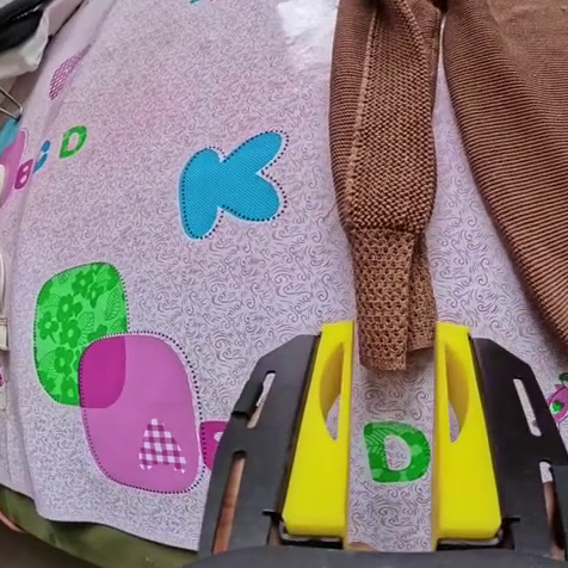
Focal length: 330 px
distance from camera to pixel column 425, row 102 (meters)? 0.194 m
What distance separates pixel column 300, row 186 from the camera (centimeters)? 23.0 cm
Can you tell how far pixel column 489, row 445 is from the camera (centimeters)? 6.2 cm
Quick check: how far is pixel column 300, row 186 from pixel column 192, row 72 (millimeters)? 177 mm
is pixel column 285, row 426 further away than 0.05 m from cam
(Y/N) Y
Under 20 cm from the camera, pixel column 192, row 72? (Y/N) N
